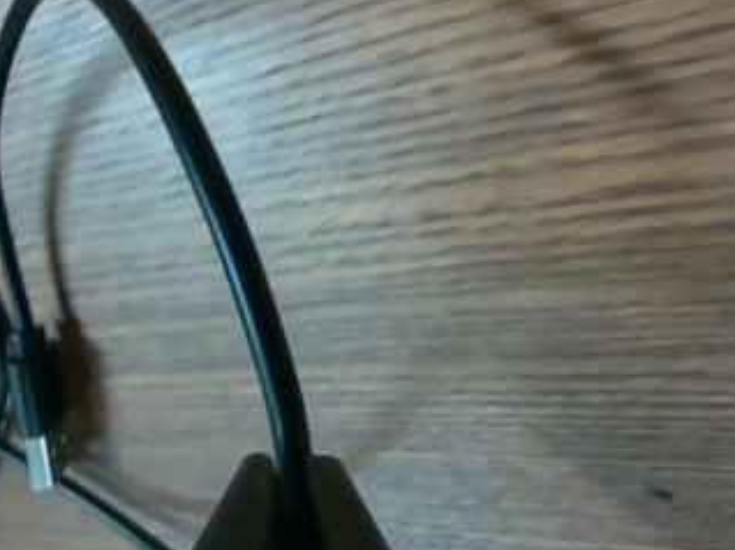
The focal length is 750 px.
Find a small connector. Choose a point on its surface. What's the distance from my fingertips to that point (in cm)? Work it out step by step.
Where the fingertips would meet: at (294, 490), depth ~ 9.5 cm
Small connector: at (38, 400), depth ~ 16.1 cm
Forward = object depth - fingertip depth = 16.1 - 9.5 = 6.6 cm
Right of the fingertips ~ -5.5 cm
Down from the fingertips ~ 0.5 cm
Straight-line distance = sqrt(forward**2 + right**2 + down**2) = sqrt(6.6**2 + (-5.5)**2 + 0.5**2) = 8.6 cm
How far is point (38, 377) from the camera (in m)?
0.161
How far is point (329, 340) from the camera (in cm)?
13.3
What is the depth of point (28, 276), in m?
0.165
